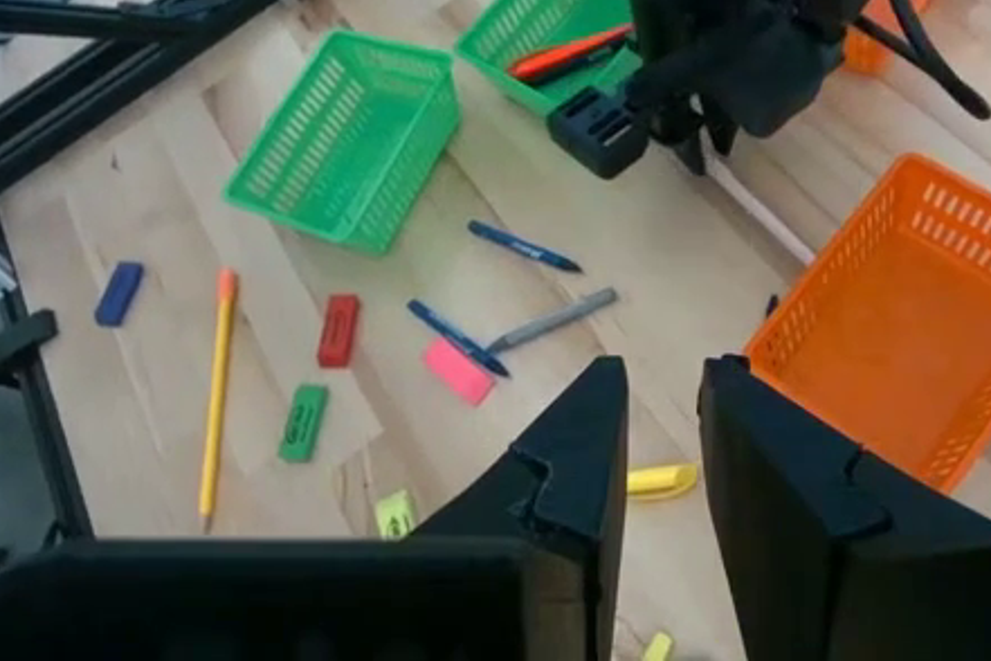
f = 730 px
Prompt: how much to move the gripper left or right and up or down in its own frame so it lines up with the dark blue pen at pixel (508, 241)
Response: 0.073 metres left and 0.103 metres down

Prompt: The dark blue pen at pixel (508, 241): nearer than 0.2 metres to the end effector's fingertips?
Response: no

